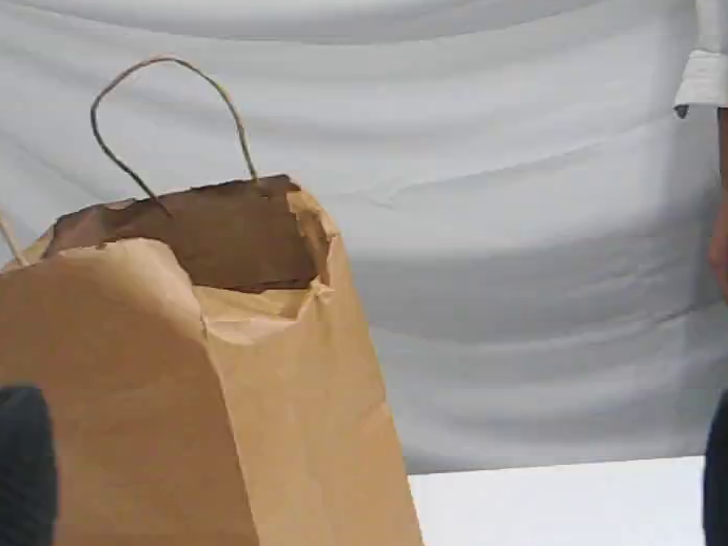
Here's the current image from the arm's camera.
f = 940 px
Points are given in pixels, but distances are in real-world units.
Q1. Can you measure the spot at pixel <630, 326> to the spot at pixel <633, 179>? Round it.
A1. Approx. 0.2 meters

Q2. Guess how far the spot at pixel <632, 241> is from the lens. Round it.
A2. Approx. 1.2 meters

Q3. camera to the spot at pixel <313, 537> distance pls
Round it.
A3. Approx. 0.4 meters

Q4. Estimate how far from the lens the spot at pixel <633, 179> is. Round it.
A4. Approx. 1.2 meters

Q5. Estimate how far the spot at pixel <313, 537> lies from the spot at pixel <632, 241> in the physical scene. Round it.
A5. Approx. 0.9 meters

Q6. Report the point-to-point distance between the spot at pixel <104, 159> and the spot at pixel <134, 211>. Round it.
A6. Approx. 0.8 meters

